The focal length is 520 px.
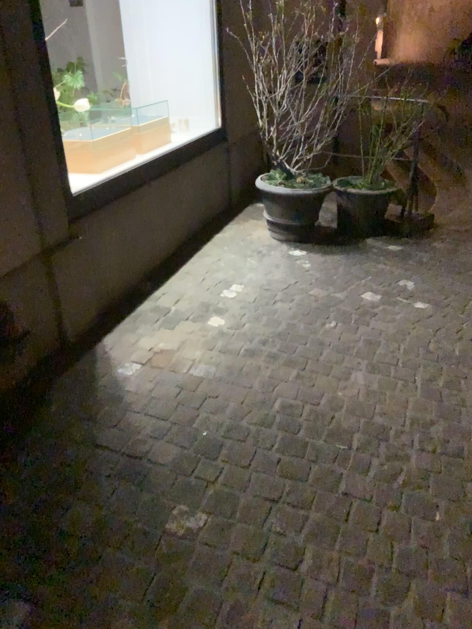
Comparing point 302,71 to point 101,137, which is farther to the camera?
point 302,71

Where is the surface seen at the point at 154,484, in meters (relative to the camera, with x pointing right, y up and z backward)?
(-0.26, -0.58, -1.74)

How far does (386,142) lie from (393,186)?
0.33 meters

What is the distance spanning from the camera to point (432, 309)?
295cm

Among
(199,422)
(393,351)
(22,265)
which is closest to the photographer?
(199,422)

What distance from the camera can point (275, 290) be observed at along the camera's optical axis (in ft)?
10.3

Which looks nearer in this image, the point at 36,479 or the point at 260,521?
the point at 260,521

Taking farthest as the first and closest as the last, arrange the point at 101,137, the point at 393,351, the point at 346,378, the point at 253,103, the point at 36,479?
the point at 253,103 → the point at 101,137 → the point at 393,351 → the point at 346,378 → the point at 36,479

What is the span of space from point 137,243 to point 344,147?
1941 mm

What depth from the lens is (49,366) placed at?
7.56 feet

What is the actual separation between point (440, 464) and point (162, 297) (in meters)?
1.73

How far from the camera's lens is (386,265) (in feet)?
11.6

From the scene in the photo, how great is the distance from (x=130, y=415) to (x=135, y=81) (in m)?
2.89

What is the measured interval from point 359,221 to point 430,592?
2967mm

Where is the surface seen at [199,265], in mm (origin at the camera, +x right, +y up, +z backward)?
(-235, 277, -3439)

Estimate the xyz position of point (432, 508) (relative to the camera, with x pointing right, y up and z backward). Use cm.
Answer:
(64, -65, -170)

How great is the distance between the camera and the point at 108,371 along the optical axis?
7.58 feet

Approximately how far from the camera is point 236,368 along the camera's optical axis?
7.79 feet

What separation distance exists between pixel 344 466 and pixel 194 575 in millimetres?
657

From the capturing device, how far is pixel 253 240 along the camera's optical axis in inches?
153

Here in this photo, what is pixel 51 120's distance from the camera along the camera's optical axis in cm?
224

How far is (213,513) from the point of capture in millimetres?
1644
